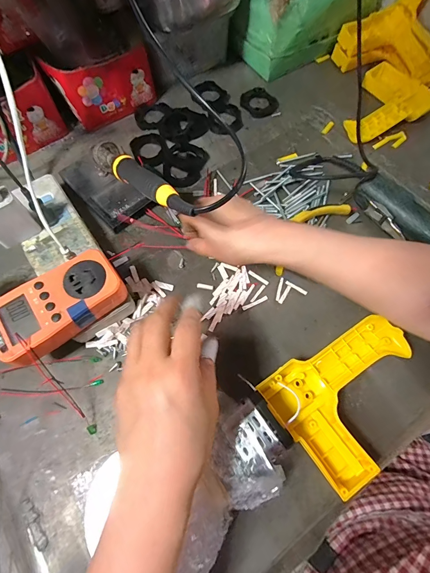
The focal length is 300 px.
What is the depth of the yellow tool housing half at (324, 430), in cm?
30.3
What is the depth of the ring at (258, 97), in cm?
49.7
